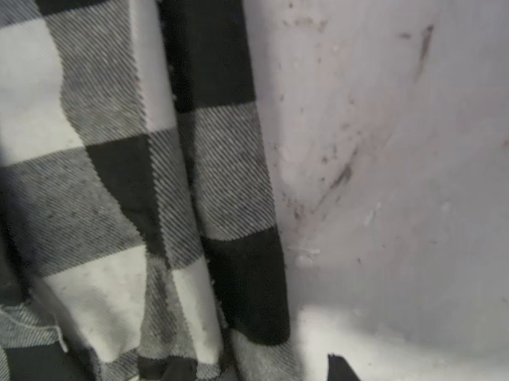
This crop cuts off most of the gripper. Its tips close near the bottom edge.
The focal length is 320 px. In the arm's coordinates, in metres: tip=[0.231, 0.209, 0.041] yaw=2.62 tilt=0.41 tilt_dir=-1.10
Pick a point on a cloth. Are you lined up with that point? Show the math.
Cloth: at (37, 114)
Spot straight below the gripper: (266, 344)
Gap right in the image: about -0.070 m
Gap up in the image: about 0.071 m
Image right, in the arm's axes = (cos(yaw), sin(yaw)) = (cos(2.62), sin(2.62)) = (-0.867, 0.498)
Image up, in the arm's axes = (-sin(yaw), cos(yaw)) = (-0.498, -0.867)
Move = gap right * image right + gap up * image up = -0.070 * (-0.867, 0.498) + 0.071 * (-0.498, -0.867) = (0.025, -0.096) m
Goal = tip + move = (0.231, 0.209) + (0.025, -0.096) = (0.256, 0.113) m
Distance to move = sqrt(0.025^2 + (-0.096)^2) = 0.099 m
Lined up (within 0.02 m)? 0.099 >= 0.02, so no
